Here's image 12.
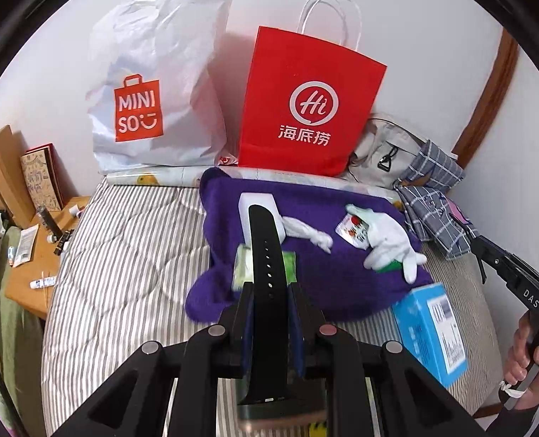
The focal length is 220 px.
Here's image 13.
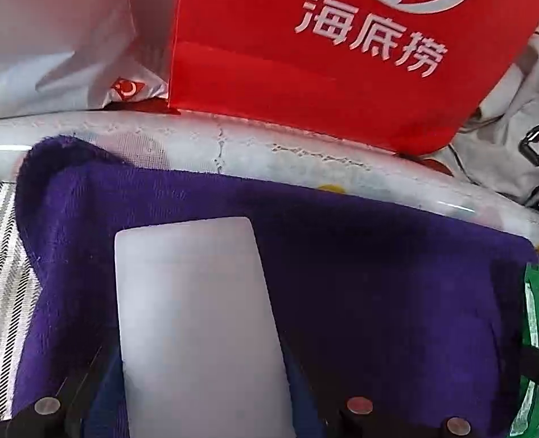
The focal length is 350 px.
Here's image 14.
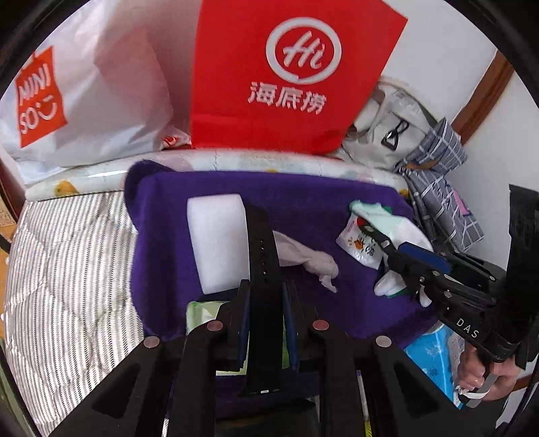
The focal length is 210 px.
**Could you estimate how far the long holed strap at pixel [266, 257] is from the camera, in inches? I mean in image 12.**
5.3 in

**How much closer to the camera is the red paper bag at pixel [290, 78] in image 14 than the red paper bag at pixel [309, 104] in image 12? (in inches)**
5.8 in

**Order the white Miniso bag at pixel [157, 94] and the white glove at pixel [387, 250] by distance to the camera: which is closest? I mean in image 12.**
The white Miniso bag

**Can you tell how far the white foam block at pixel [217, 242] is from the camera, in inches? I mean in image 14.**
6.2 in

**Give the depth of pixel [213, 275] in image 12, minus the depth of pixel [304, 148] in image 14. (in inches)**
-2.3 in

